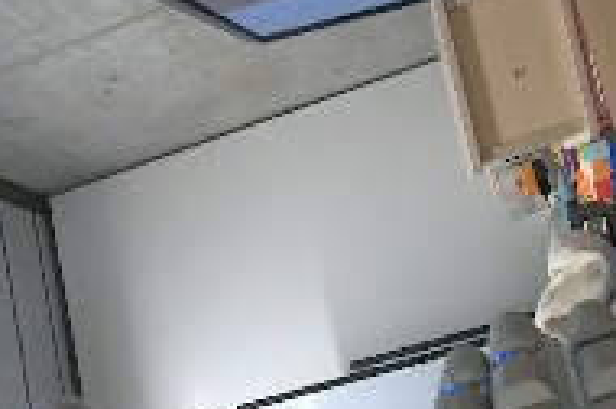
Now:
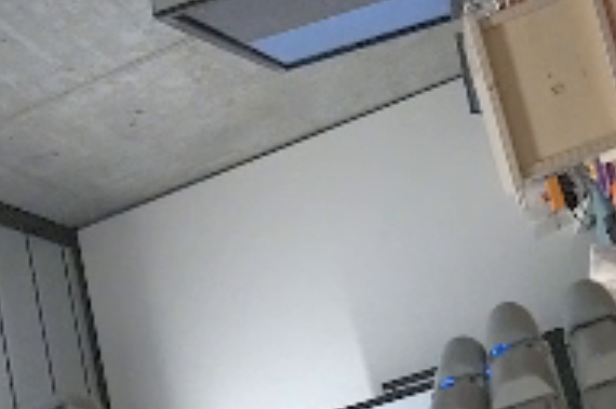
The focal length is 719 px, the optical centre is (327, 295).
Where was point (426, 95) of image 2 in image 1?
[405, 76]
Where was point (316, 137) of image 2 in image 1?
[294, 113]
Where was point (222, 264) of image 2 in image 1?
[195, 237]
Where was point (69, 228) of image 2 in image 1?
[41, 195]
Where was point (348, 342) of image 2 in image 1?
[320, 319]
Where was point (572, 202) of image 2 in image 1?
[545, 189]
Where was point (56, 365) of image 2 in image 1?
[26, 336]
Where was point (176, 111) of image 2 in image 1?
[152, 81]
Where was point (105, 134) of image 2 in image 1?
[79, 101]
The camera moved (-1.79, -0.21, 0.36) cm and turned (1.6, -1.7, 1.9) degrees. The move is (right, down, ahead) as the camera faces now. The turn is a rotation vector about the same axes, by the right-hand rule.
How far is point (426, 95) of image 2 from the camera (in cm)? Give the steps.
Match in image 1: (405, 76)
Lens distortion: small, but non-square pixels can throw off triangulation
Depth by eye: about 241.6 cm
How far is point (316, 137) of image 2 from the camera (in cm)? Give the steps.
Match in image 1: (294, 113)
Lens distortion: small, but non-square pixels can throw off triangulation
Depth by eye: about 248.5 cm
